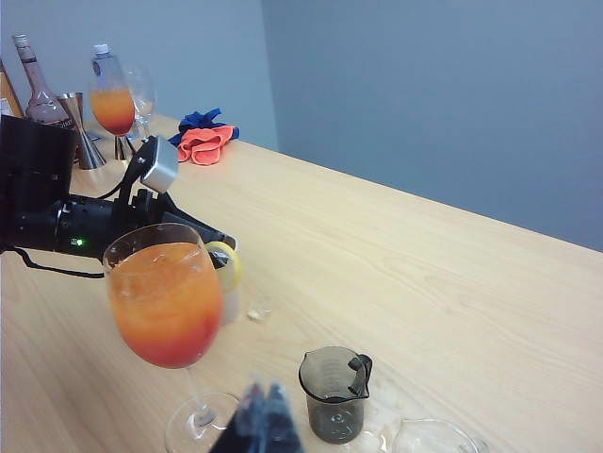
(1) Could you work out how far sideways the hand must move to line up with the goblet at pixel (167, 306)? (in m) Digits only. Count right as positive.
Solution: -0.085
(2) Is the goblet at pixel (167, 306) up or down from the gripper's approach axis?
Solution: down
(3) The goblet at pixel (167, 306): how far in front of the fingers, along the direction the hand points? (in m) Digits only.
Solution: 0.147
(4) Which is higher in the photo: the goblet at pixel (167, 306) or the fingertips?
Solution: the goblet at pixel (167, 306)
